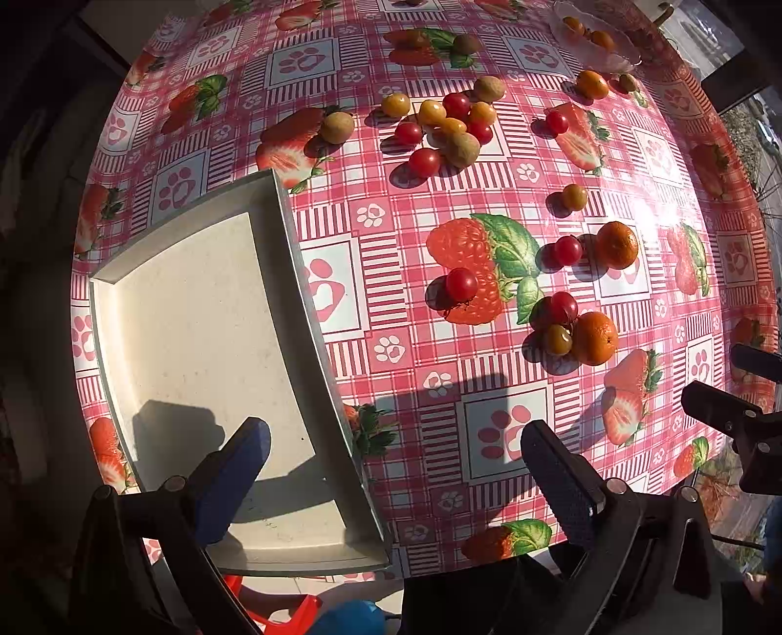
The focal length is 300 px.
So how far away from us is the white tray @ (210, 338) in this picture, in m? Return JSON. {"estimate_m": 0.202}
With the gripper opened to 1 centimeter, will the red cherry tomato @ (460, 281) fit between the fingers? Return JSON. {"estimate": false}
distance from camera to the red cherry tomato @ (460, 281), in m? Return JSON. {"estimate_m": 0.186}
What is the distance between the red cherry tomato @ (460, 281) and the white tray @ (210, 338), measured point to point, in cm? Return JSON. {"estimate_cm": 18.7}
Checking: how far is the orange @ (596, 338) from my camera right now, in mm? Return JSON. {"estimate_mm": 172}
